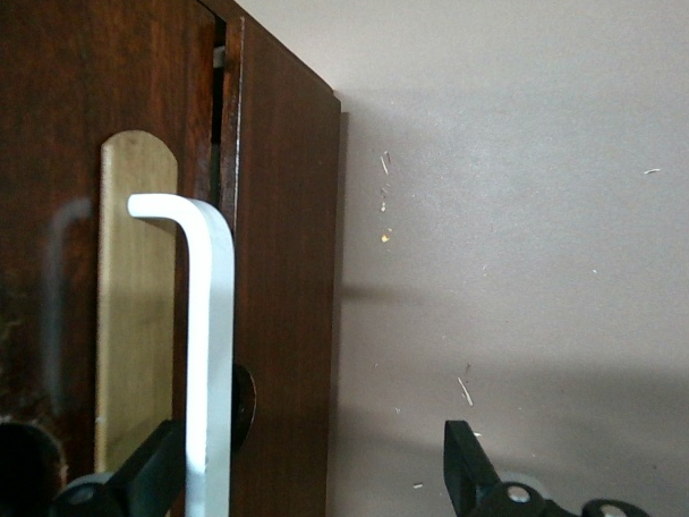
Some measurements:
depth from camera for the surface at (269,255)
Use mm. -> The surface at (269,255) has a depth from the camera of 200 mm.
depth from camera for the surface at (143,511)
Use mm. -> The surface at (143,511) has a depth from the camera of 119 mm.
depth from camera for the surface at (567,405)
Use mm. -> The surface at (567,405) has a depth from the camera of 230 mm.
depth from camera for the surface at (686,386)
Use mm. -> The surface at (686,386) has a depth from the camera of 210 mm.
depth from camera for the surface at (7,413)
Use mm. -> The surface at (7,413) has a depth from the camera of 107 mm.
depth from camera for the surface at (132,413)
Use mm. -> The surface at (132,413) has a depth from the camera of 138 mm.
